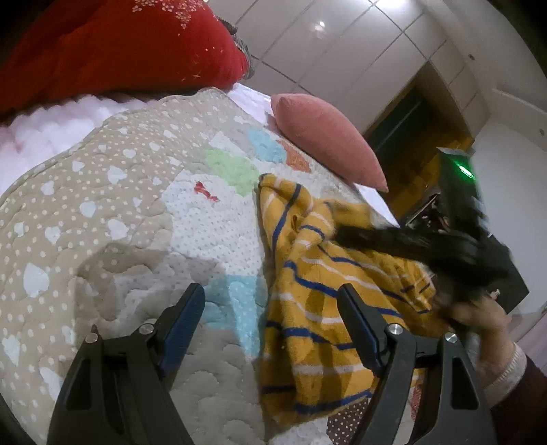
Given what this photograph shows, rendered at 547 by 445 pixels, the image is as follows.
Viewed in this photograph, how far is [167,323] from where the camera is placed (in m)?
0.073

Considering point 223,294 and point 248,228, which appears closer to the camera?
point 223,294

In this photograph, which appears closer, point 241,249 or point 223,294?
point 223,294

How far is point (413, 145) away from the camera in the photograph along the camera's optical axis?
254.2 centimetres

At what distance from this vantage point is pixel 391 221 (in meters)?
0.757

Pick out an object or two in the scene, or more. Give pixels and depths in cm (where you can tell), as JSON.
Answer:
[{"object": "pink cushion", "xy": [325, 137], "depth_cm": 49.3}, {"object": "red blanket", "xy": [119, 51]}, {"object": "patchwork quilt", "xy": [137, 212], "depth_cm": 11.7}]

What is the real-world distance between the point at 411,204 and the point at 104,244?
2.934m

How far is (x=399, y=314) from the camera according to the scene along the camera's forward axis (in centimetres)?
16.8

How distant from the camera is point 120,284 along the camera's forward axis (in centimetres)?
8.4

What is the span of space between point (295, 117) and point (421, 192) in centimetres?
257.8

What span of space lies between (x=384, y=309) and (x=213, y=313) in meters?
0.144

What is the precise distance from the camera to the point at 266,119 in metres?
0.610

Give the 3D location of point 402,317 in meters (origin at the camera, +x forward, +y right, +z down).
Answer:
(0.169, 0.134, 0.090)

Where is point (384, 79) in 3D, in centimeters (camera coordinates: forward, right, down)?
(150.3, 116.3, -152.1)

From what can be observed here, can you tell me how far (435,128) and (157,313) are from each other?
3.729 metres

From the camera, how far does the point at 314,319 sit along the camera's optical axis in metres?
0.116

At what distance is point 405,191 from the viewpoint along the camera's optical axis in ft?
7.984

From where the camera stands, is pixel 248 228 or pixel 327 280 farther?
pixel 248 228
